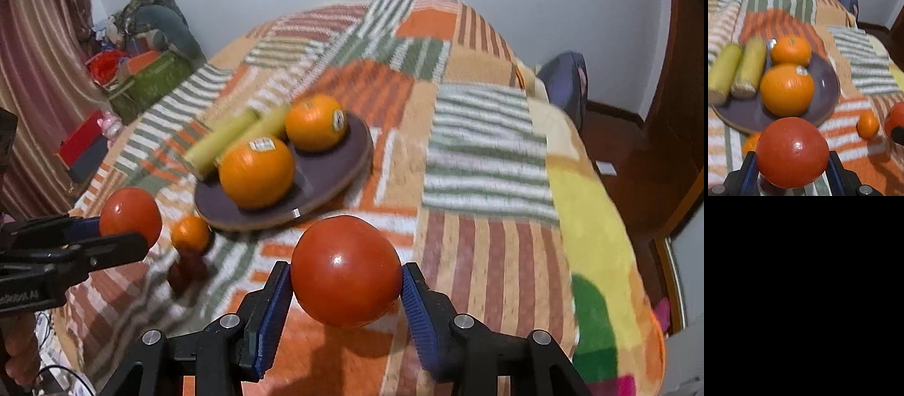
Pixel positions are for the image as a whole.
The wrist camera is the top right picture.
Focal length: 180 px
The red tomato at (792, 152) less wide than 2 cm?
No.
